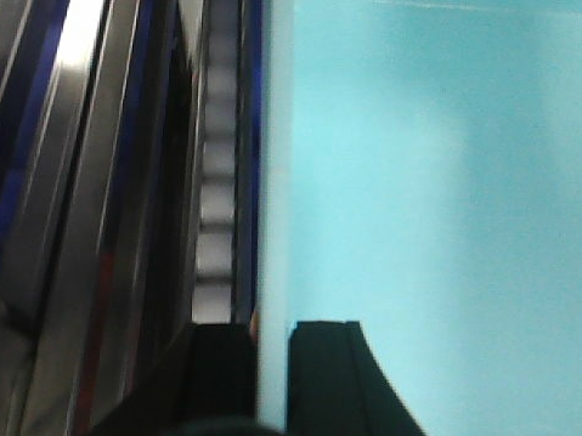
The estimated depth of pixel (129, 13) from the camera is 0.433 metres.
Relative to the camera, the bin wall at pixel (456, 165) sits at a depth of 0.211 metres.
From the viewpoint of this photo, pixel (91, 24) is 0.428 metres away.
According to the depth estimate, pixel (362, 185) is 0.213 metres from the camera.
